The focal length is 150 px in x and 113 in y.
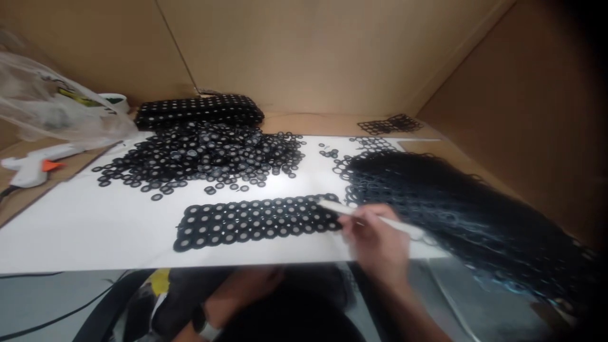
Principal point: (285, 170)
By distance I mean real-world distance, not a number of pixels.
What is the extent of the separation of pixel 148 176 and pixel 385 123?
75.6 cm

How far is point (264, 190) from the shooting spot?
32.5cm

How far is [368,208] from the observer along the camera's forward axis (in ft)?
0.70

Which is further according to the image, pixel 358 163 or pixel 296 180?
pixel 358 163

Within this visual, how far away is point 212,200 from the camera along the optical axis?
300mm

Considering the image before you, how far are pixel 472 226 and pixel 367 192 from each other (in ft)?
0.57

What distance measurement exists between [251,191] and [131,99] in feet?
1.82

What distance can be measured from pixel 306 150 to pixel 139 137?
0.46 m

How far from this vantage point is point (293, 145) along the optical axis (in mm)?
432

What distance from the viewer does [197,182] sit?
1.072 ft

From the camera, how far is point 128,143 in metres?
0.40

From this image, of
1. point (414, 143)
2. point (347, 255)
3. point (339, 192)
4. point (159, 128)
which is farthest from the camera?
point (414, 143)

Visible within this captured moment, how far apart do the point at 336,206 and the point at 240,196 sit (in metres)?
0.19

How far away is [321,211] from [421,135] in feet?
1.77

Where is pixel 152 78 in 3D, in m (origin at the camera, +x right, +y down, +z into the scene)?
(-0.407, -0.375, 0.462)

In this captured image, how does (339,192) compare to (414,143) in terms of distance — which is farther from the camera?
(414,143)

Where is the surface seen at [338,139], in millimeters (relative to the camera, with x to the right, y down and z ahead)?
(170, -133, 481)

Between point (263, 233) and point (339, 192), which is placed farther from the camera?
point (339, 192)

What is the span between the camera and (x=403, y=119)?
1.856ft

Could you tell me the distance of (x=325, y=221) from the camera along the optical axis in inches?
11.20

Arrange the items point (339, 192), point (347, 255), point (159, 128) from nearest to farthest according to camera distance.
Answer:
1. point (347, 255)
2. point (339, 192)
3. point (159, 128)

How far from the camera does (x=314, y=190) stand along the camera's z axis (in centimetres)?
33.4

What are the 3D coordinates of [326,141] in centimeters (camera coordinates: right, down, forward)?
(12.8, -12.1, 46.7)
